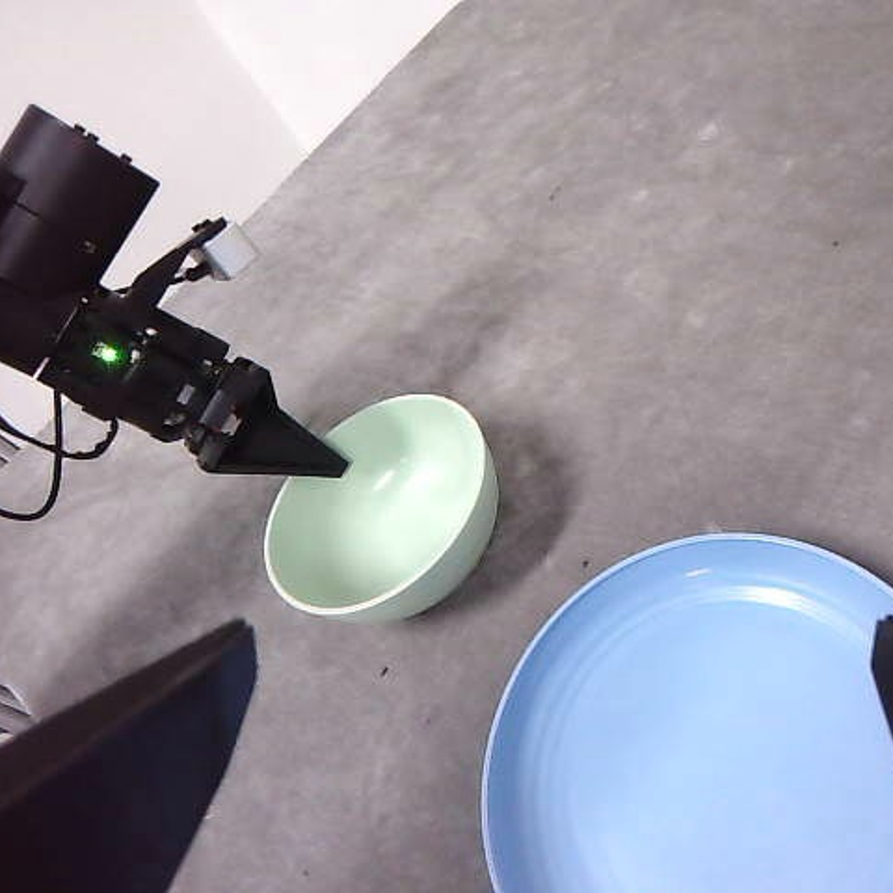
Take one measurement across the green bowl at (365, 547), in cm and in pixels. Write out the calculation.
True span ~ 13.4 cm
Edge pixels: (305, 609), (472, 419)
Apparent span = sqrt((472 - 305)**2 + (609 - 419)**2) = 253 px
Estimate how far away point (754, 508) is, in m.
0.418
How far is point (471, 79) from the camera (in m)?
0.819
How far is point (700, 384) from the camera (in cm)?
47.8
